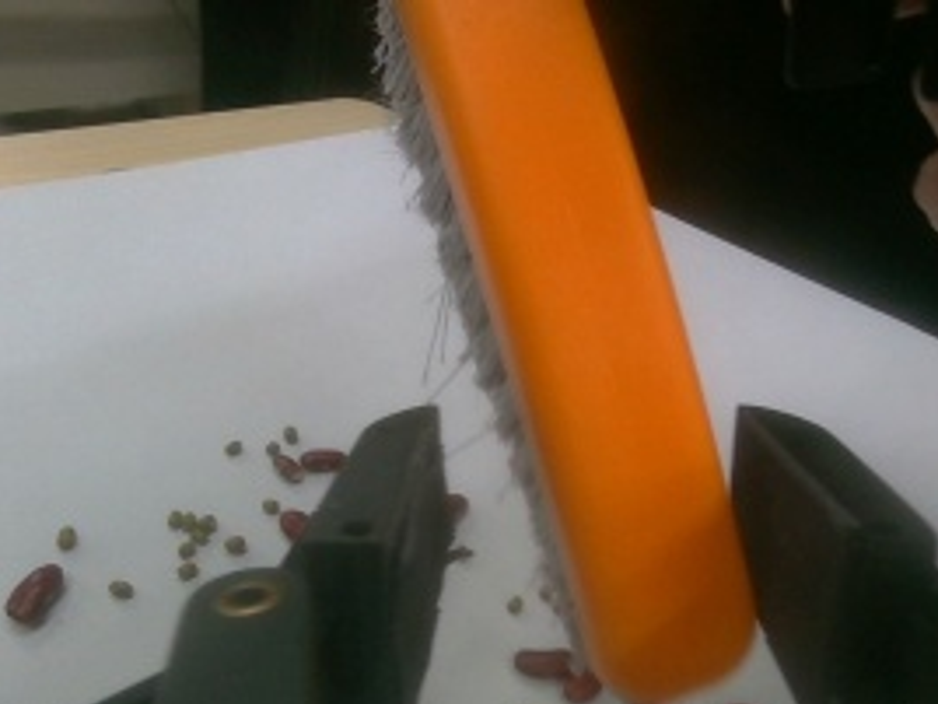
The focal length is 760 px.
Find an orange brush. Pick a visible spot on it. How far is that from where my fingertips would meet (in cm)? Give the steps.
Where the fingertips would meet: at (579, 471), depth ≈ 11.4 cm
Orange brush: at (596, 352), depth ≈ 9.6 cm
Ahead = object depth − fingertip depth = 9.6 − 11.4 = -1.8 cm
Right of the fingertips ≈ 0.1 cm
Down from the fingertips ≈ -1.6 cm
Straight-line distance = √(ahead² + right² + down²) = √((-1.8)² + 0.1² + (-1.6)²) = 2.4 cm
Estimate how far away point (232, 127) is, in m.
0.503
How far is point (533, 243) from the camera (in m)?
0.095
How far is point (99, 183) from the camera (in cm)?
36.2
